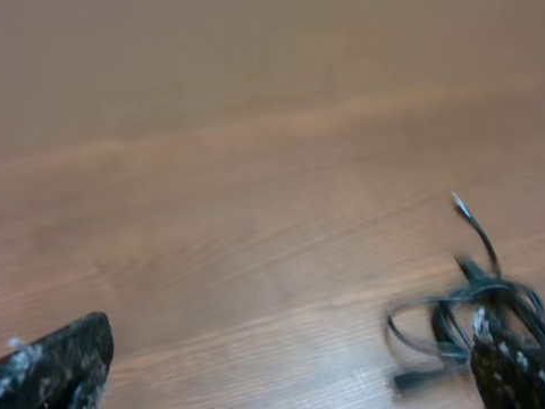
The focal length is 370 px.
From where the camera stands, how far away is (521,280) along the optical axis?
39.5 centimetres

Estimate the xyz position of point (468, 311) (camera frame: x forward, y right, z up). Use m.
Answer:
(0.372, 0.205, -0.113)

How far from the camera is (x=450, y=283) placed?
0.397 metres

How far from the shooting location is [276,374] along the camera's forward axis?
0.338 meters

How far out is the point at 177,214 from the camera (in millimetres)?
484

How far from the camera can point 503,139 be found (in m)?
0.581

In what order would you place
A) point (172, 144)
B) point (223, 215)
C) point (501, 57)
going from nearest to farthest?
point (223, 215)
point (172, 144)
point (501, 57)

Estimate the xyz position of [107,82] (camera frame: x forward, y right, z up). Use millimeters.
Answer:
(547, -237, 176)

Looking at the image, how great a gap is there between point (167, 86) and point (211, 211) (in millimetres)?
226

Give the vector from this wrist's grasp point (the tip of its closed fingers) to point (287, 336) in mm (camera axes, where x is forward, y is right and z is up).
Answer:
(267, 10, -96)

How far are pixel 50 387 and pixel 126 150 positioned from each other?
1.798 feet

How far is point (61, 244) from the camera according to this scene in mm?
453

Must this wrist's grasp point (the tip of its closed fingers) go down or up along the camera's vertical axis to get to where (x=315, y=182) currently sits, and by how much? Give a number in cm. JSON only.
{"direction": "up", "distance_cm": 6.5}

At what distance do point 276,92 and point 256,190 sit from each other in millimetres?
211

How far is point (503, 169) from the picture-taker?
527 mm

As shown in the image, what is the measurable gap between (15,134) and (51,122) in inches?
2.12

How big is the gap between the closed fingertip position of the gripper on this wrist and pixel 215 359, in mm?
285

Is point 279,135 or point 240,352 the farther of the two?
point 279,135

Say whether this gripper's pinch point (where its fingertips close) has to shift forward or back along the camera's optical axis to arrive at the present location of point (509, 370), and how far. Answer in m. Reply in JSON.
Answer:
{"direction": "back", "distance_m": 0.019}

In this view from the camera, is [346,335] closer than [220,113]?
Yes

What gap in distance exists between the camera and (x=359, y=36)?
0.603 metres

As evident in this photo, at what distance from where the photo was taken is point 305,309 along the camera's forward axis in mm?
382

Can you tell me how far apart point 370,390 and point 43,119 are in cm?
56.2

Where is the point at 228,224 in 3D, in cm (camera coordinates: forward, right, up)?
(46.8, -5.4, -2.5)

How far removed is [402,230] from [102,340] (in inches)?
16.28

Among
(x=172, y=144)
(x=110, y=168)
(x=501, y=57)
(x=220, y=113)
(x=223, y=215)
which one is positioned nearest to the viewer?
(x=223, y=215)

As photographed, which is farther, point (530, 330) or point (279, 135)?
point (279, 135)
